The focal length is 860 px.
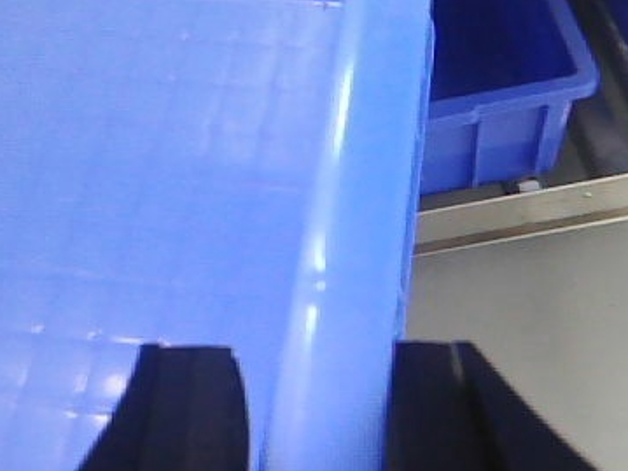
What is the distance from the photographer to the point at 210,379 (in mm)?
103

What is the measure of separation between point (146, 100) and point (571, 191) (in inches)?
32.11

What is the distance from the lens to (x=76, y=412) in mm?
296

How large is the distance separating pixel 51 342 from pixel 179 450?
21.8 cm

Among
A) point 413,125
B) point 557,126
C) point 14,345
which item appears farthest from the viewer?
point 557,126

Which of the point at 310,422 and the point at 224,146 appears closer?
the point at 310,422

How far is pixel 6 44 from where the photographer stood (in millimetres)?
312

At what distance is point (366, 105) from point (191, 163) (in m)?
0.19

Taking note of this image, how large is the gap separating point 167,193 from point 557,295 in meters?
0.78

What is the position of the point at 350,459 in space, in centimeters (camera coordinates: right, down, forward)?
(0.4, 2.6, 10.5)

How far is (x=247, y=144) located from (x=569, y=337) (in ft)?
2.53

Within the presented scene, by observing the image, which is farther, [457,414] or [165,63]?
[165,63]

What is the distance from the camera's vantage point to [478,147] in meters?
0.93

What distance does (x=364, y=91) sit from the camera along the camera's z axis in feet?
0.46

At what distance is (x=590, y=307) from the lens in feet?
3.33

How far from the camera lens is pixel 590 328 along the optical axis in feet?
3.32

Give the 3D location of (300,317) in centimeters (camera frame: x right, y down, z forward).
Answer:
(-0.2, 1.1, 11.9)

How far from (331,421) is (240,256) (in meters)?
0.21

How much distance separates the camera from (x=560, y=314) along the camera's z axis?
3.346 ft

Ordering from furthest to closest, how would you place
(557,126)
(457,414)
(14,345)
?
(557,126), (14,345), (457,414)

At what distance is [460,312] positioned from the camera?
42.79 inches

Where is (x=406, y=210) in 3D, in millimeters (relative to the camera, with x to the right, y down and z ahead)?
(15, -4, 136)

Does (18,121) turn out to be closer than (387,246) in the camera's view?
No
